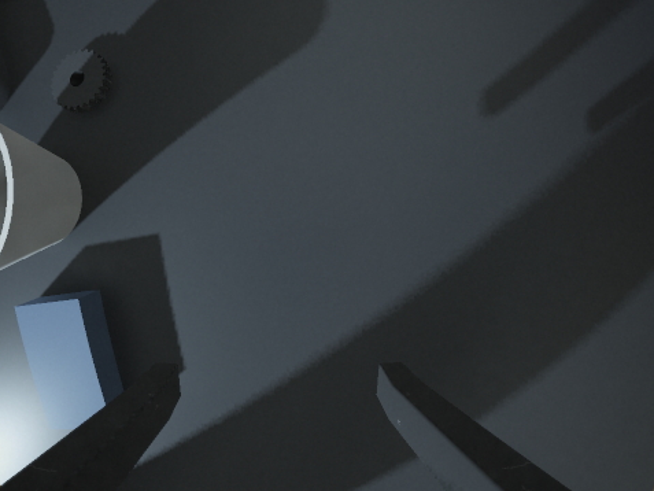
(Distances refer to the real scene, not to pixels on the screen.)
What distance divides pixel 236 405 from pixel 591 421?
272 mm

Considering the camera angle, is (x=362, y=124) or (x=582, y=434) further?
(x=582, y=434)

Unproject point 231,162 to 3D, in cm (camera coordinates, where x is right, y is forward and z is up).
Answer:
(-5.1, 20.8, 4.4)

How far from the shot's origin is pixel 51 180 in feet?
0.511

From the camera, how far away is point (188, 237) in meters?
0.208

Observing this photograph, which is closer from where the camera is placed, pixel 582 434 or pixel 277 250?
pixel 277 250

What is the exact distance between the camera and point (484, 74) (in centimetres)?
22.1

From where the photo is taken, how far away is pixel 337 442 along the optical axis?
0.750 ft

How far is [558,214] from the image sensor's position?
235mm

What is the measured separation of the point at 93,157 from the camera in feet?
0.648

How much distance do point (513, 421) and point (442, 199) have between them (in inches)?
6.39

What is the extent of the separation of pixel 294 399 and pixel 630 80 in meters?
0.336

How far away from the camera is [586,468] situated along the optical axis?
0.261 meters

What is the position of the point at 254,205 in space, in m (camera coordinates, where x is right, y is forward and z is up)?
(-0.038, 0.211, 0.021)

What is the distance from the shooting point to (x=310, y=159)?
0.213m

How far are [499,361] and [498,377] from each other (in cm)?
1.2
